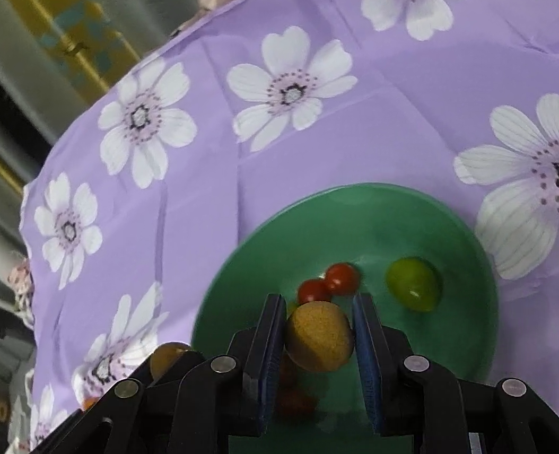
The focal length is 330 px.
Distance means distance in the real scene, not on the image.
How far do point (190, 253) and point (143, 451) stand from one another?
374 millimetres

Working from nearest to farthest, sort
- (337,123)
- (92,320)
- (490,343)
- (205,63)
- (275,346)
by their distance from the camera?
(275,346) < (490,343) < (337,123) < (92,320) < (205,63)

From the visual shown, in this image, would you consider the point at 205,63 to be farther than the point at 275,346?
Yes

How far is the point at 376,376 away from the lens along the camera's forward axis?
0.244ft

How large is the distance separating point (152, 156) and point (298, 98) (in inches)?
11.70

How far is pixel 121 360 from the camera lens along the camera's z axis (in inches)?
13.45

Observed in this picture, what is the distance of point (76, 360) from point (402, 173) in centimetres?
56.4

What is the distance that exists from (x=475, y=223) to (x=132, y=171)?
596 millimetres

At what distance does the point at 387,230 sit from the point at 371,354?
0.17m

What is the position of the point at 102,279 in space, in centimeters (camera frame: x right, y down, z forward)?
(-33.4, 9.8, 54.2)

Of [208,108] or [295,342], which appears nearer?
[295,342]

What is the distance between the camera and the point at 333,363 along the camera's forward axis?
105 mm

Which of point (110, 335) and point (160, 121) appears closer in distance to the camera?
point (110, 335)

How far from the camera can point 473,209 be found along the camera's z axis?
245mm

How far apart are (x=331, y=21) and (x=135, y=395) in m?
0.59

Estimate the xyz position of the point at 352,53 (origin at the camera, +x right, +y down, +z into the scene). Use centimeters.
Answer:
(12.2, -30.9, 51.2)

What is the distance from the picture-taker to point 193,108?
0.56 meters

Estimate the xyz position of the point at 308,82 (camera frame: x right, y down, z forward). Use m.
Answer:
(0.047, -0.257, 0.542)

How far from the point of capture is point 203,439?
5.5cm

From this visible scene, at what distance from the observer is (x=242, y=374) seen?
80 mm

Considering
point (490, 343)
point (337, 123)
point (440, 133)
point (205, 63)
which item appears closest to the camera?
point (490, 343)

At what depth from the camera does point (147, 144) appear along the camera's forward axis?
0.58 metres

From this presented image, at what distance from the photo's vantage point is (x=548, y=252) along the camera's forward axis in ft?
0.61
